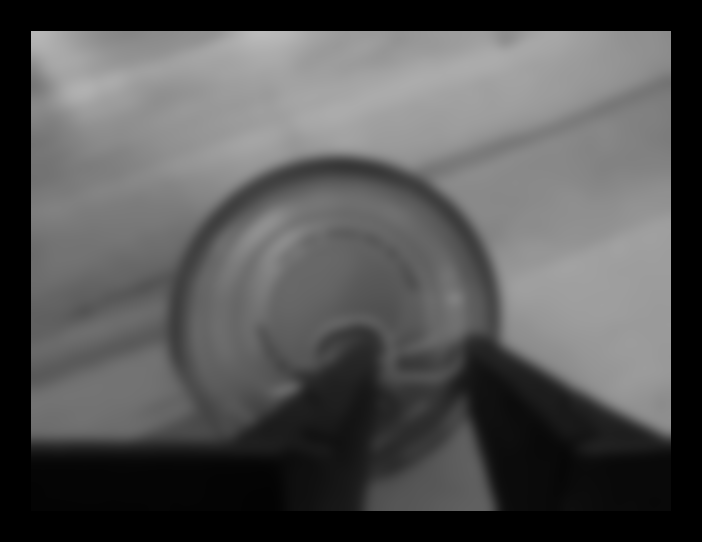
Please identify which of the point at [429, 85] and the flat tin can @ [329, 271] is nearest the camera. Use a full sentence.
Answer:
Between the point at [429, 85] and the flat tin can @ [329, 271], the one closer to the camera is the flat tin can @ [329, 271].
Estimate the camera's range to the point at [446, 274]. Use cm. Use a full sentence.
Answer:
From the viewpoint of this photo, the point at [446, 274] is 11.5 centimeters away.
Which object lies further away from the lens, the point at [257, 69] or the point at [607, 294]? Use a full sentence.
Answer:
Of the point at [257, 69] and the point at [607, 294], the more remote from the camera is the point at [257, 69].
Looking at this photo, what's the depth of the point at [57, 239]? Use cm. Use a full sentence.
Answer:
The depth of the point at [57, 239] is 15.4 centimeters.
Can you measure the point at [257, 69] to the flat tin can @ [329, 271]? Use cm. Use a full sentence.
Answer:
The point at [257, 69] and the flat tin can @ [329, 271] sit about 9.9 centimeters from each other.
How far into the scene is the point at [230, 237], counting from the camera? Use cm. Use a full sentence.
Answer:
The distance from the camera to the point at [230, 237] is 11.7 centimeters.
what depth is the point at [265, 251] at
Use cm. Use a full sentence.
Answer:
The distance between the camera and the point at [265, 251] comes out to 11.5 centimeters.
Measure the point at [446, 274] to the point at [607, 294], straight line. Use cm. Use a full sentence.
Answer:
The segment joining the point at [446, 274] and the point at [607, 294] has a length of 6.9 centimeters.
